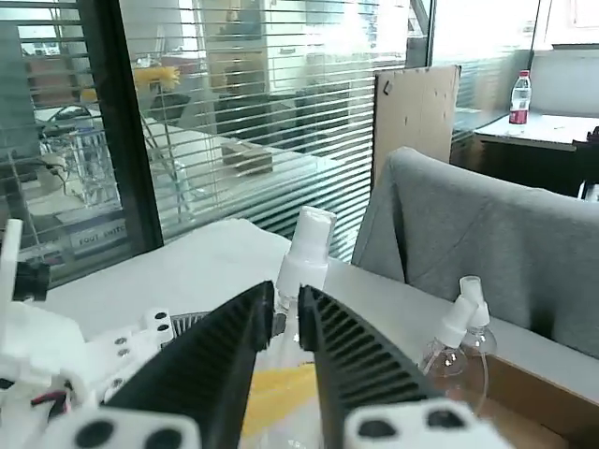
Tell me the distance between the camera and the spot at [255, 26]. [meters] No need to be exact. 0.84 meters
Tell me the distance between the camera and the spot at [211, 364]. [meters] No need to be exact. 0.09 meters
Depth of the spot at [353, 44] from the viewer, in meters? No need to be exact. 1.06 meters
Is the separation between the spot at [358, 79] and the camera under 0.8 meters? no
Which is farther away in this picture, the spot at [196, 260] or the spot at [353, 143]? the spot at [353, 143]
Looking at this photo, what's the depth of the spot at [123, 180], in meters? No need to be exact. 0.73 meters
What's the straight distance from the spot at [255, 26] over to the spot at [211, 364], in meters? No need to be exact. 0.87 meters
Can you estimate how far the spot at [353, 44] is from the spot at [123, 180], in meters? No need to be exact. 0.66 meters
